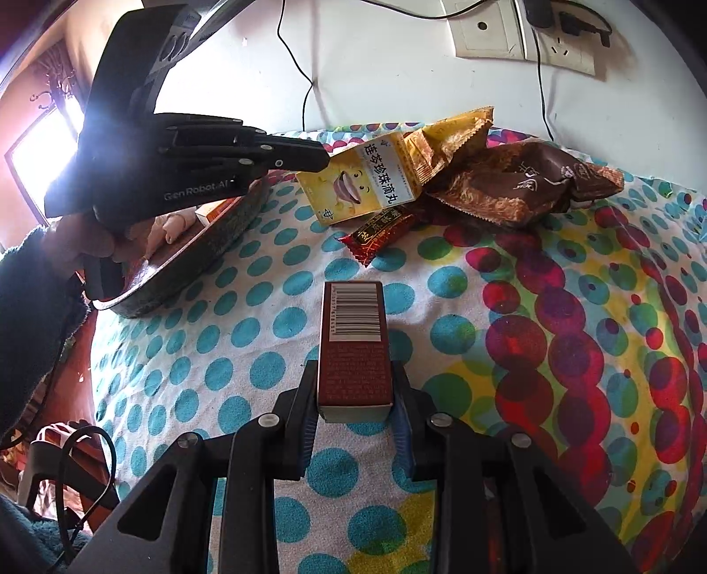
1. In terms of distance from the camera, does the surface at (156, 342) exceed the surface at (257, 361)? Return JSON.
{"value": true}
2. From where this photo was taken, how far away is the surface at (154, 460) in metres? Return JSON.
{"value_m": 0.125}
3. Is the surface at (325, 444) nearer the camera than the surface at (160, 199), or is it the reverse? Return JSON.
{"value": "surface at (160, 199)"}
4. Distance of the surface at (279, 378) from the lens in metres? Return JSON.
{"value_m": 0.147}
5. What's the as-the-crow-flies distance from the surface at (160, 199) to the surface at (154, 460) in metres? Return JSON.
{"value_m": 0.166}
